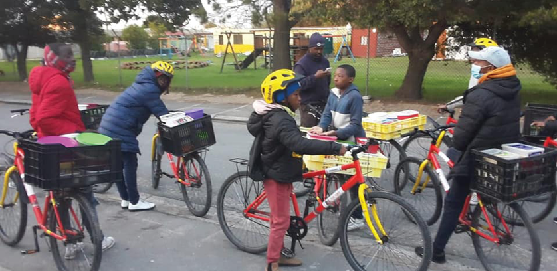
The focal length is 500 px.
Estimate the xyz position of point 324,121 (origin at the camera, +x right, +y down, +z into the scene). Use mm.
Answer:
(498, -154, 5367)

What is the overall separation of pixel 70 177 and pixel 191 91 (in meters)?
14.1

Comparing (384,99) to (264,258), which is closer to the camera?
(264,258)

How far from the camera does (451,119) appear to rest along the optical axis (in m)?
5.70

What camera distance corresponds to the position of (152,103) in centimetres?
538

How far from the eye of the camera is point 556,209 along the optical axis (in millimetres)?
5504

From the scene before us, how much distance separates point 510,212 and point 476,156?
1.82 ft

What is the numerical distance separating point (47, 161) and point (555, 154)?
386 centimetres

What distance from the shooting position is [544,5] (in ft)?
33.8

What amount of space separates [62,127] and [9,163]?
1.04 meters

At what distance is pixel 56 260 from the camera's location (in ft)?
14.0

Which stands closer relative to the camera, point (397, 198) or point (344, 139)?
point (397, 198)

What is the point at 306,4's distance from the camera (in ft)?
43.8

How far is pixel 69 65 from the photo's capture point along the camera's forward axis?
4375 mm

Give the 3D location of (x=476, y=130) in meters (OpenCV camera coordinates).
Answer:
(1.54, -0.04, 3.86)

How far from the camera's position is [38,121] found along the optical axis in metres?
4.26

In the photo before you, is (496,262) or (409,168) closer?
(496,262)

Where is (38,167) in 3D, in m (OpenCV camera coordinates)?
(-1.83, 0.24, 3.80)

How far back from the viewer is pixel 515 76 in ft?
12.7

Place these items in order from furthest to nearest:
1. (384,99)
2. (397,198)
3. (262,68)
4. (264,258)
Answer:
1. (262,68)
2. (384,99)
3. (264,258)
4. (397,198)

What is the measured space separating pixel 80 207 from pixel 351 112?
2.69 metres

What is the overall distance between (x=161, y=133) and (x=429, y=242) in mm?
3203

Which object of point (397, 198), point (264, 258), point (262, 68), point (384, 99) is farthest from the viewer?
point (262, 68)
